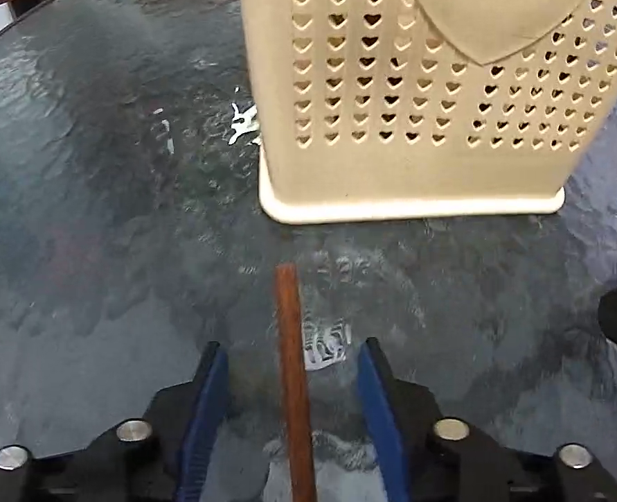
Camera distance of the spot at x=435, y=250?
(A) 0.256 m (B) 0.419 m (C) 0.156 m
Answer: C
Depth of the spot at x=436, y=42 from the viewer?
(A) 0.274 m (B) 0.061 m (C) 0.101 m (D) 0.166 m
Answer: C
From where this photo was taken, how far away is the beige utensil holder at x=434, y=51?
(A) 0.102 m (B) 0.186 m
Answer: A
